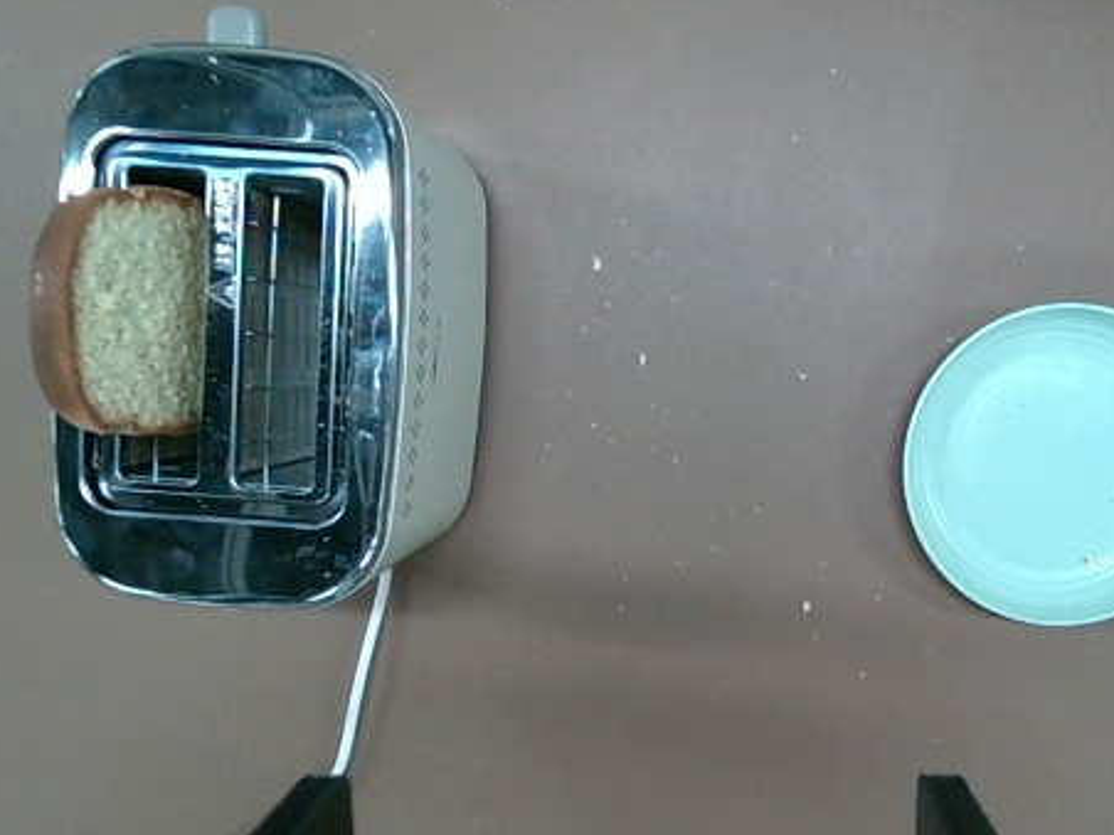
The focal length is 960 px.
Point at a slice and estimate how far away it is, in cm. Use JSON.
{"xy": [124, 252], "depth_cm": 39.1}
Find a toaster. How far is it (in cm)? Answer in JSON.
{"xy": [326, 461], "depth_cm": 42.2}
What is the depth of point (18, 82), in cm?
59.0
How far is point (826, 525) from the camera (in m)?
0.608
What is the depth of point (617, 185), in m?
0.593
